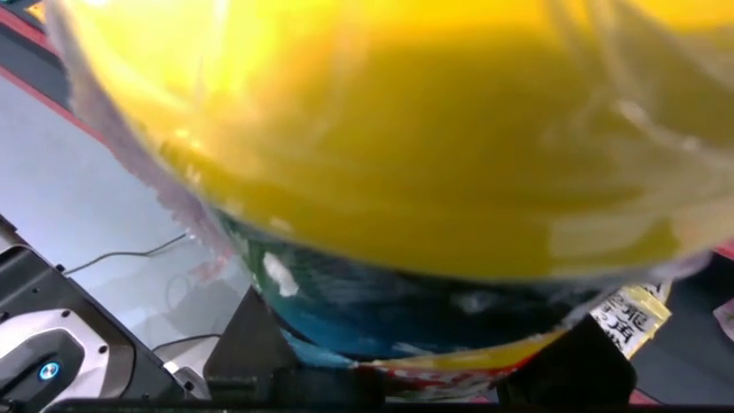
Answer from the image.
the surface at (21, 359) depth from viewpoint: 0.35 m.
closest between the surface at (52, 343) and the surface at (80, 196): The surface at (52, 343).
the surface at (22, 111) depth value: 1.47 m.
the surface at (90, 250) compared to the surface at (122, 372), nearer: The surface at (122, 372).
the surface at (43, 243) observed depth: 1.23 m.
